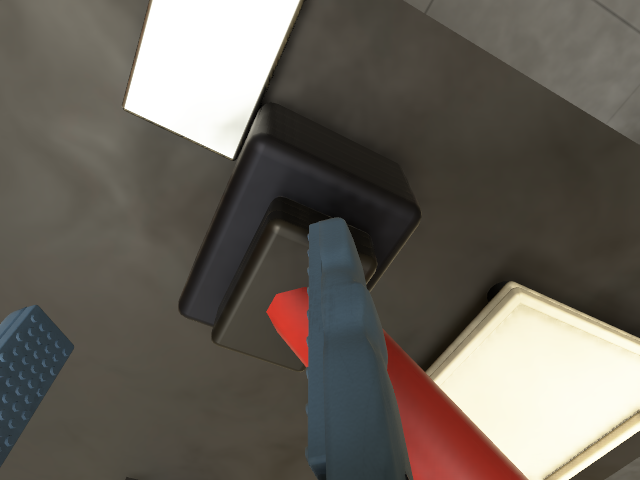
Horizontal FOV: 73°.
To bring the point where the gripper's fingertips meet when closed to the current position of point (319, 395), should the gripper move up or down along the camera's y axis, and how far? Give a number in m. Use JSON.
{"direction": "down", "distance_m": 0.024}

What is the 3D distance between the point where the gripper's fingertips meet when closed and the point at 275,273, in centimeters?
1.6

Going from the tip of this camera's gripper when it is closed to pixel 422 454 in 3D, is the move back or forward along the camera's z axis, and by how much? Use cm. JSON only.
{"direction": "back", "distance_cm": 1.8}

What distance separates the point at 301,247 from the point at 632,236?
0.188 meters

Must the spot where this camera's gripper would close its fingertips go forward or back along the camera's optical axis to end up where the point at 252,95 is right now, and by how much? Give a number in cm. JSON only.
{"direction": "forward", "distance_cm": 3.3}

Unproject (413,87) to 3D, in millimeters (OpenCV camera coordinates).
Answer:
(39, -64, 180)

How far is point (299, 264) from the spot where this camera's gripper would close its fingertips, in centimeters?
0.8

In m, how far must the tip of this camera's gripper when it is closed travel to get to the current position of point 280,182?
0.029

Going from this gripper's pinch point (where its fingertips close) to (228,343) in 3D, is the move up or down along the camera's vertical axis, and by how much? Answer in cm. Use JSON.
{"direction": "down", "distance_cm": 3.4}

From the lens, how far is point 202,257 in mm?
166

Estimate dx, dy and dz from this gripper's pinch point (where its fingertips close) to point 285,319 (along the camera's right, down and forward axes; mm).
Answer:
(-11, 23, 8)

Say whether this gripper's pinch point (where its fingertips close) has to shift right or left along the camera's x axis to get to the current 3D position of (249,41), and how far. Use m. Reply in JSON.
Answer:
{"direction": "left", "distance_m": 0.025}

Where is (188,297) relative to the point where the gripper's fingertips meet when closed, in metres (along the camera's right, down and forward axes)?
(-0.053, 0.019, 0.038)

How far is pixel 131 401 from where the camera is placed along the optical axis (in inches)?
11.18

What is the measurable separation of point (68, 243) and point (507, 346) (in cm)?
23.8

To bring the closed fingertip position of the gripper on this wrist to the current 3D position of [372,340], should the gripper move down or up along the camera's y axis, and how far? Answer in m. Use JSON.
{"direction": "down", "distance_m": 0.017}

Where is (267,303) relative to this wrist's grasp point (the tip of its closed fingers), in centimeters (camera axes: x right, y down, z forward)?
(-1.7, 1.8, 1.1)

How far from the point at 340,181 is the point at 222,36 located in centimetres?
7.0

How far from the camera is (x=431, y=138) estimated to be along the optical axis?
7.57 inches

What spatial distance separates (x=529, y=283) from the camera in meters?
0.237
